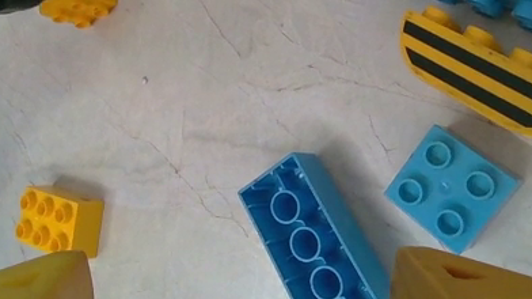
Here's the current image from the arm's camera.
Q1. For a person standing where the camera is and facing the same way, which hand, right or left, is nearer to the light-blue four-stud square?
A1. right

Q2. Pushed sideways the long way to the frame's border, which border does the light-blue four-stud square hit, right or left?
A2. left

